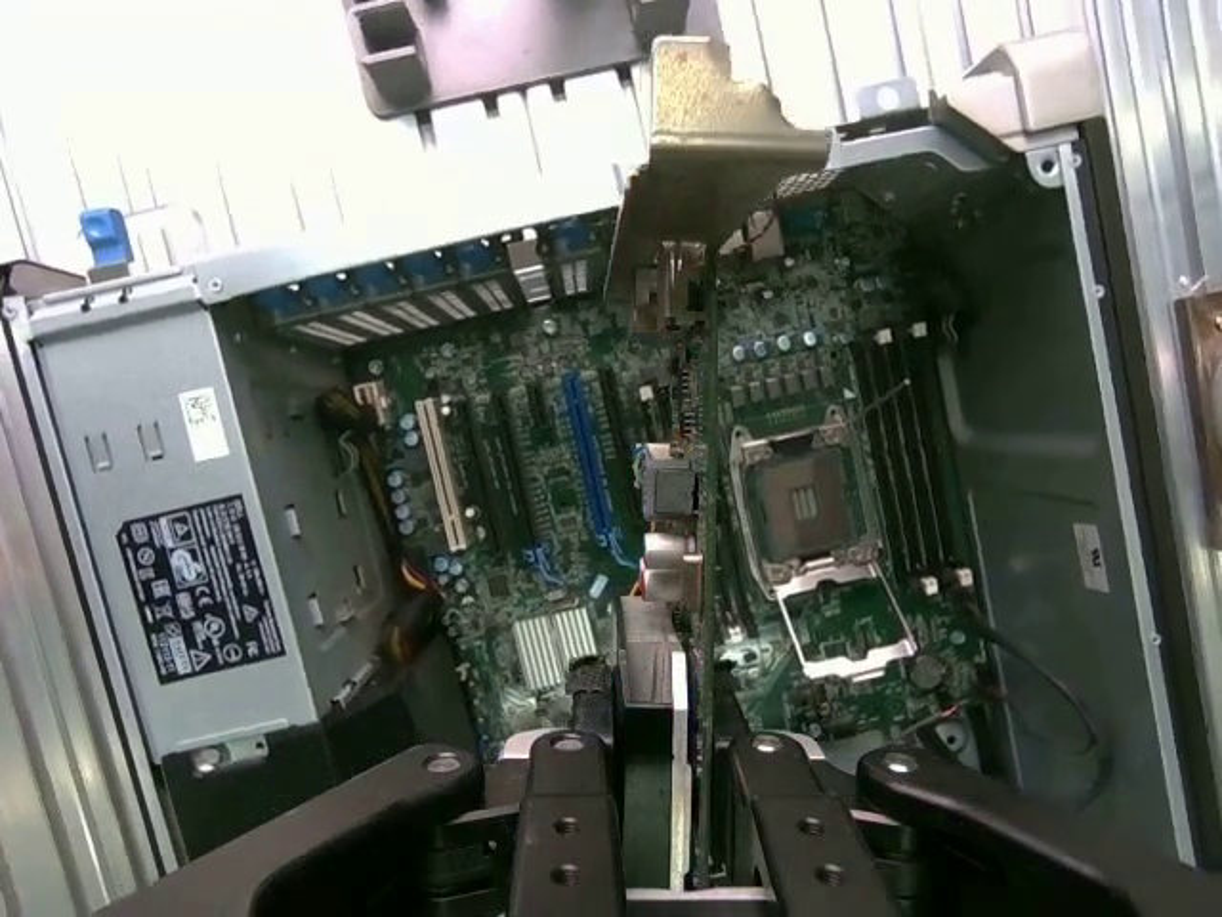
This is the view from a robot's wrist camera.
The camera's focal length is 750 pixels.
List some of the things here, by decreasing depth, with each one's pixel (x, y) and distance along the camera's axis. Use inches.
black plastic part: [466, 50], 16.8 in
green motherboard: [512, 440], 16.8 in
blue plastic clip: [569, 237], 12.2 in
blue plastic clip: [474, 260], 12.2 in
blue plastic clip: [424, 270], 12.1 in
grey metal computer case: [163, 394], 10.9 in
blue plastic clip: [104, 230], 10.8 in
black plastic part: [346, 849], 3.3 in
black plastic part: [1030, 845], 3.3 in
black plastic part: [816, 854], 3.2 in
black plastic part: [568, 851], 3.2 in

